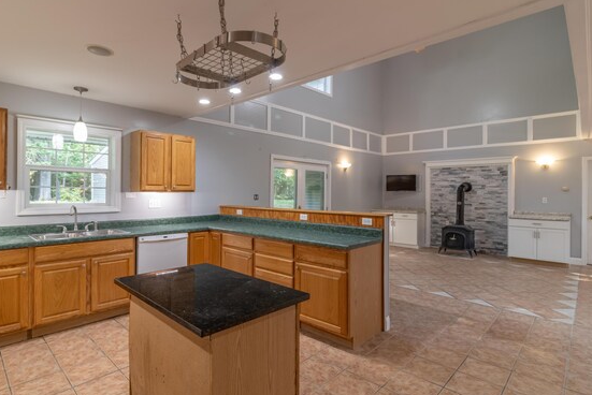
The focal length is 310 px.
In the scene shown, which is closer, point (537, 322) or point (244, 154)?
point (537, 322)

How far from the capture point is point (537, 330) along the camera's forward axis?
324 cm

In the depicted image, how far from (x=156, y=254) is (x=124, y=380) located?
1.52 meters

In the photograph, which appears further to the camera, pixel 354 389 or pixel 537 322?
pixel 537 322

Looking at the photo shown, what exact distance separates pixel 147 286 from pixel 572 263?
7634 millimetres

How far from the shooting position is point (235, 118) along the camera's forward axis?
5198 millimetres

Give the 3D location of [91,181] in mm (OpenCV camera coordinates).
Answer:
(-2505, -190, 3697)

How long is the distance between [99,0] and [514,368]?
12.4 feet

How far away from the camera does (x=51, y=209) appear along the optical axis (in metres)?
3.31

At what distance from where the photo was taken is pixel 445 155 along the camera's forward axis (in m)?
7.87

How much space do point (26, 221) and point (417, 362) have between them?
4009 mm

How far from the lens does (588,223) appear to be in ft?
20.4

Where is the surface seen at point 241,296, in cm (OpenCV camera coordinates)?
(-27, 49, 152)

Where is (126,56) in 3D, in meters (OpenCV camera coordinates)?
(-1.37, -1.14, 2.46)

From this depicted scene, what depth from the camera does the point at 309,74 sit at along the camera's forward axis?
290 cm

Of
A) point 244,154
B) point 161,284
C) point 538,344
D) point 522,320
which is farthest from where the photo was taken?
point 244,154

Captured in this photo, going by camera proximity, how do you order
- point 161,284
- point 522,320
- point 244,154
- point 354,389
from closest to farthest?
point 161,284
point 354,389
point 522,320
point 244,154

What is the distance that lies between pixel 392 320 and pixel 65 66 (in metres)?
3.97

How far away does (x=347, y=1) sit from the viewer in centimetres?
180

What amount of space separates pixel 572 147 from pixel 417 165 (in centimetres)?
292

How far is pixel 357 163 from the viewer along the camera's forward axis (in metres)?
8.06

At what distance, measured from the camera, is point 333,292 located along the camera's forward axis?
2738 millimetres

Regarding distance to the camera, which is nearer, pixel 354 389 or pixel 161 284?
pixel 161 284
